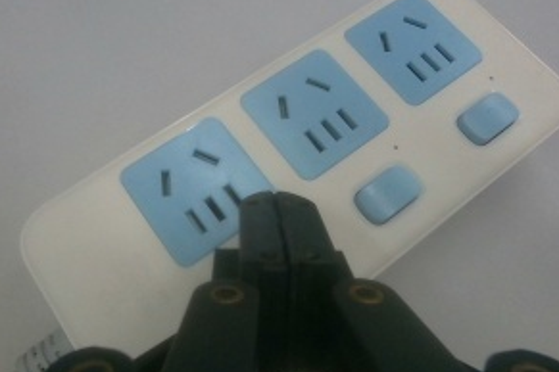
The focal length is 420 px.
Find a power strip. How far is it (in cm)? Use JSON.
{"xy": [379, 125], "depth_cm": 12.5}
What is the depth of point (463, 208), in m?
0.150
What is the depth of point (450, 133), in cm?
12.6
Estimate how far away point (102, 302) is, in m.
0.108
